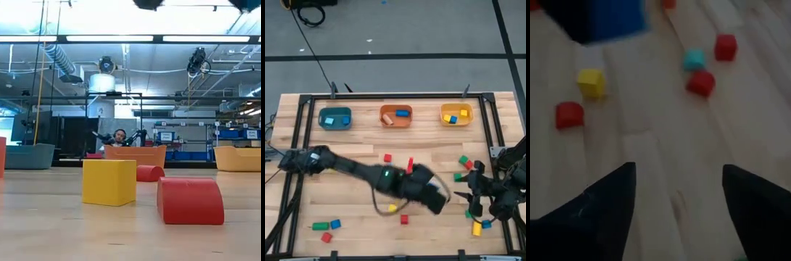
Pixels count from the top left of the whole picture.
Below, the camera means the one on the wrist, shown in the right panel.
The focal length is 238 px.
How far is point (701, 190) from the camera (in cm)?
28.3
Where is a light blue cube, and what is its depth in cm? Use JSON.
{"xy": [694, 58], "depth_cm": 37.6}
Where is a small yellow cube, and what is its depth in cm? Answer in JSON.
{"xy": [591, 81], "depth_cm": 33.6}
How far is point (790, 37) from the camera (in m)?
0.426
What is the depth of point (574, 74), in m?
0.386
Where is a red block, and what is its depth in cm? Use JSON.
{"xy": [569, 115], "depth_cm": 31.9}
